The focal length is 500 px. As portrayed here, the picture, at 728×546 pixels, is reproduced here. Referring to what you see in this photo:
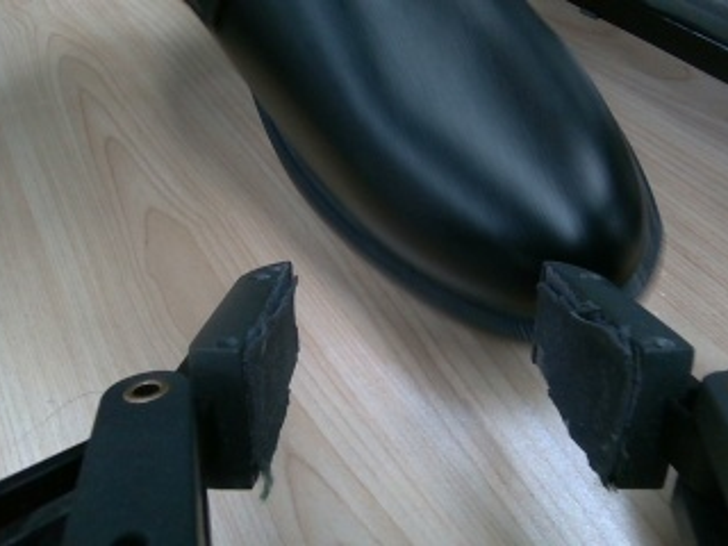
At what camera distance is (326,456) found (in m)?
0.156

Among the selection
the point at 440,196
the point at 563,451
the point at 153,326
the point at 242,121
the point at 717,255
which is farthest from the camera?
the point at 242,121

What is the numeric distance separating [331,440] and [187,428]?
0.341 feet

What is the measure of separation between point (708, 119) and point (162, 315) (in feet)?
0.759

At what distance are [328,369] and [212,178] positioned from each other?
0.356ft

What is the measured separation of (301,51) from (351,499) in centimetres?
12.4

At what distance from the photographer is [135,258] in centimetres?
20.9

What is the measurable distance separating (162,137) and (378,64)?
7.02 inches

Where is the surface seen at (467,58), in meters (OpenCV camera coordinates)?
(0.021, -0.043, 0.097)

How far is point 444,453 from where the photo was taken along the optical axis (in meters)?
0.150

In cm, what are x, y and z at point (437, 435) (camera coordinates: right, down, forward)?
(2.3, 5.1, 15.3)

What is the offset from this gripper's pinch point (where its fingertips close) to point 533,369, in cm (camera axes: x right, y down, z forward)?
(4.3, 2.5, 4.6)

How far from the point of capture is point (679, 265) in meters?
0.168

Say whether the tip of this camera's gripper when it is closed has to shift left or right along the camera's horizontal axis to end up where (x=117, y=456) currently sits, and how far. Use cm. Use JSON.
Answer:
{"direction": "left", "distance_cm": 4.0}

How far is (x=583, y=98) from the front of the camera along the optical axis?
9.9cm

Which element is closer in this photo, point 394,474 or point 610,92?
point 394,474

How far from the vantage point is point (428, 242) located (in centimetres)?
10.5

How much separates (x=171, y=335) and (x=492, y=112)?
0.474 ft

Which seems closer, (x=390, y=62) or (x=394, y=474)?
(x=390, y=62)

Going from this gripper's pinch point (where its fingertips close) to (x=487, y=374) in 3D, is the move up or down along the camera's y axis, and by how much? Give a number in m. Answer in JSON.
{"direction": "down", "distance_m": 0.027}

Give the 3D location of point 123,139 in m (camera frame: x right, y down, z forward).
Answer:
(-0.119, -0.066, 0.247)

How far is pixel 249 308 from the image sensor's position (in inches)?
3.14

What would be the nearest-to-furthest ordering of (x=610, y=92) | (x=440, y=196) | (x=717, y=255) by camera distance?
1. (x=440, y=196)
2. (x=717, y=255)
3. (x=610, y=92)

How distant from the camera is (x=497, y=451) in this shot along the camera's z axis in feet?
0.486

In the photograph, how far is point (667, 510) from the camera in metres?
0.133

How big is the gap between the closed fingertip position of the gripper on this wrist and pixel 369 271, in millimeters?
75

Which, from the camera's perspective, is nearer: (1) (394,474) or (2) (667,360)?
(2) (667,360)
